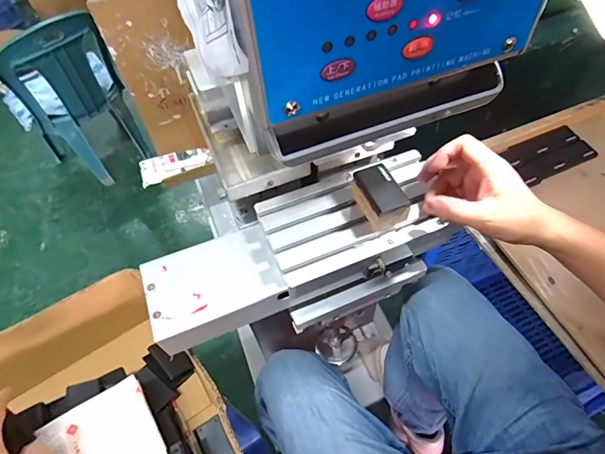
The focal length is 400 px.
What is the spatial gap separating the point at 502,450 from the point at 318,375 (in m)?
0.274

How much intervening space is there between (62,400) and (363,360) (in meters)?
0.744

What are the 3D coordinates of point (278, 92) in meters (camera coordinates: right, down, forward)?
(-0.012, -0.072, 0.216)

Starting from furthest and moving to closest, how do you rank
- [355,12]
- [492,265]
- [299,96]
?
[492,265]
[299,96]
[355,12]

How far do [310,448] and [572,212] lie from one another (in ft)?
1.869

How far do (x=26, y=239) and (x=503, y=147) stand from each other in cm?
165.6

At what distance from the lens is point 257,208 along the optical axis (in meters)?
0.516

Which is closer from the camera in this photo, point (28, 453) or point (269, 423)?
point (28, 453)

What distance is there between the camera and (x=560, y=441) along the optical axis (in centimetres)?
50.5

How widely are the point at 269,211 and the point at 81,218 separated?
137.4 cm

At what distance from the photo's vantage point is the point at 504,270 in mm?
616

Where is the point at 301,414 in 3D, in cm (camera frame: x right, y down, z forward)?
(-0.1, 27.1, 58.4)

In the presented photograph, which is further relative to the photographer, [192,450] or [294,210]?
[192,450]

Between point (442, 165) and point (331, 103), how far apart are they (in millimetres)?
257

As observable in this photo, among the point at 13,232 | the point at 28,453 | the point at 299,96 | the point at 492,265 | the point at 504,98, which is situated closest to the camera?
the point at 299,96

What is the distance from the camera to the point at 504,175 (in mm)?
417

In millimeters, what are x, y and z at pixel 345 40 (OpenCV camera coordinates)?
(22, -95, 204)

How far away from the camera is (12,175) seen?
177.7 cm

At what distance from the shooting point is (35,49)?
49.56 inches

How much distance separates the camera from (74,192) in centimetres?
170.1

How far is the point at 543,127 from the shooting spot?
2.446 ft

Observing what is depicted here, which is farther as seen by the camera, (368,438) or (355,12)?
(368,438)

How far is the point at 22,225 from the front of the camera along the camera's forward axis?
5.341ft
